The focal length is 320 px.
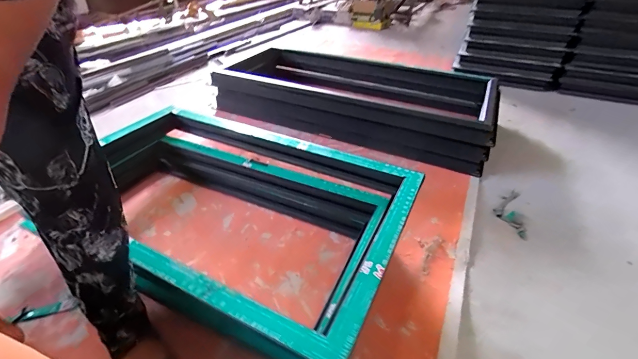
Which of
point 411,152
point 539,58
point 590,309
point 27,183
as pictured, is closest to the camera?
point 27,183

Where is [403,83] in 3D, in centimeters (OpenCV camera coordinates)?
(45.0, -51.0, 168.7)

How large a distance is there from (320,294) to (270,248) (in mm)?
214

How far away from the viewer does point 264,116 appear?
157.0cm

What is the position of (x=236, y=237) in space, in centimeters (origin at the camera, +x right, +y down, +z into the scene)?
(-24.7, 17.3, 95.5)

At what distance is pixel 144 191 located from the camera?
111.7cm

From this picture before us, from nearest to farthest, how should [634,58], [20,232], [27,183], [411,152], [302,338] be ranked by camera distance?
[27,183], [302,338], [20,232], [411,152], [634,58]

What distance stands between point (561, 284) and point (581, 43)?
1.54 m

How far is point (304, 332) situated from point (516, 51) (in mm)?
2018

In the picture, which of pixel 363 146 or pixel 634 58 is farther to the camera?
pixel 634 58

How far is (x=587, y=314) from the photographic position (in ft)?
2.54

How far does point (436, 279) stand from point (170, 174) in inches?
38.17

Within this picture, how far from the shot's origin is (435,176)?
1178 mm

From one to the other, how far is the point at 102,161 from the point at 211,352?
49.0 cm

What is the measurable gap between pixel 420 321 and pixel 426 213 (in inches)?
15.28

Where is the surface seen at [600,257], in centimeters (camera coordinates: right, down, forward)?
(86.5, 24.0, 97.7)

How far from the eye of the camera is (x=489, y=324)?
2.508 ft

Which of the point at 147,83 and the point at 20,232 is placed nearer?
the point at 20,232

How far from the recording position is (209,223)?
1001 millimetres

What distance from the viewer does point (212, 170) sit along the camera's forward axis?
3.688ft

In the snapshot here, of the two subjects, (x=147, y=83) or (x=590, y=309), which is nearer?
(x=590, y=309)

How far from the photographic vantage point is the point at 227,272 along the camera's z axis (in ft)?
2.83

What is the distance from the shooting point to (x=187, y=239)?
0.97 meters
